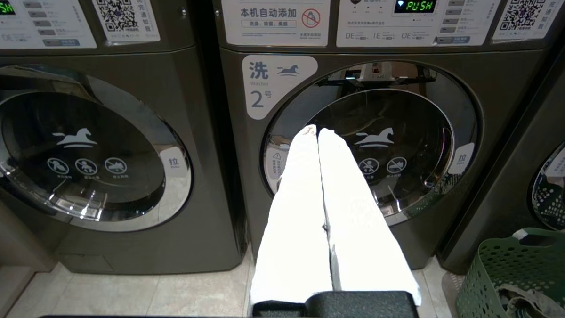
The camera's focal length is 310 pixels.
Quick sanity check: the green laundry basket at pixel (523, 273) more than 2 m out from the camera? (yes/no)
no
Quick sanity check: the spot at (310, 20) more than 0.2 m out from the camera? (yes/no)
yes
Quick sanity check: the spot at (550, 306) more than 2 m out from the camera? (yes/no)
no
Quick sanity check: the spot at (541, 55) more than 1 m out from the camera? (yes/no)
no
